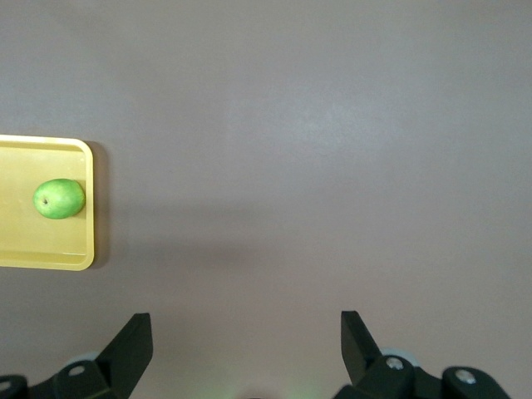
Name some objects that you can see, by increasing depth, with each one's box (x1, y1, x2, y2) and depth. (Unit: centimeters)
1. green apple: [33, 179, 86, 219]; 58.7 cm
2. yellow tray: [0, 135, 94, 271]; 66.7 cm

